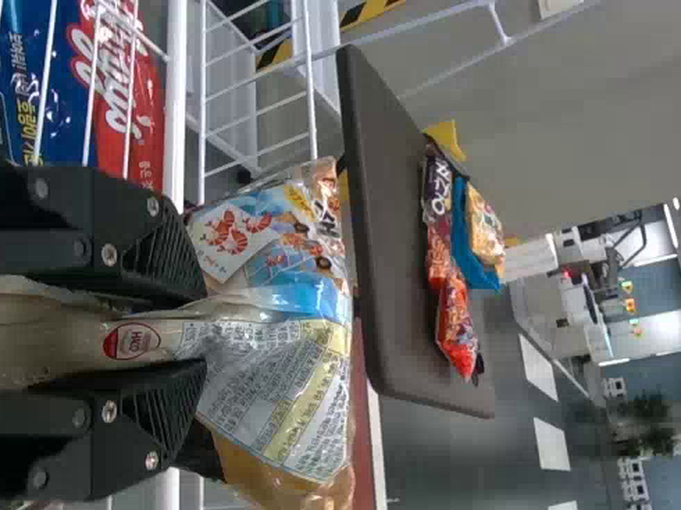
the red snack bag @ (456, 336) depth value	117 centimeters.
